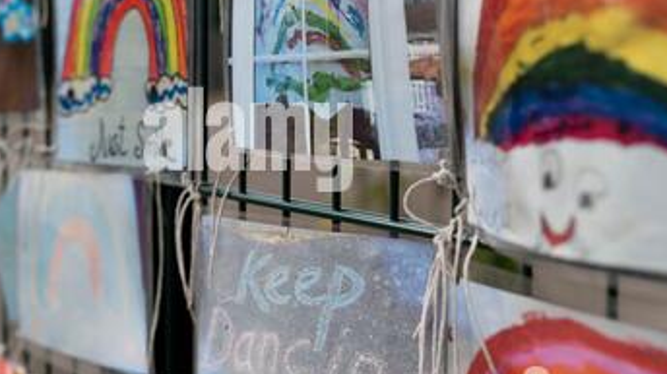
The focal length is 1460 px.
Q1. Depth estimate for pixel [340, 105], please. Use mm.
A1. ~1282 mm.

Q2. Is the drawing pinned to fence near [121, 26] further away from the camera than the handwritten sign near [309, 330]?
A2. Yes.

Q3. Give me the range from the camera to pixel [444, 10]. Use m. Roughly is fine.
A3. ~1.19 m.

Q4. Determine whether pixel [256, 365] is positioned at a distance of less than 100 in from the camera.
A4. Yes.

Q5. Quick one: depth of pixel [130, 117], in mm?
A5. ~1550 mm.

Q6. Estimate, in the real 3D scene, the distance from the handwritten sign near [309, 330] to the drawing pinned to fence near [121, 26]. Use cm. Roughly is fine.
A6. ~42 cm.

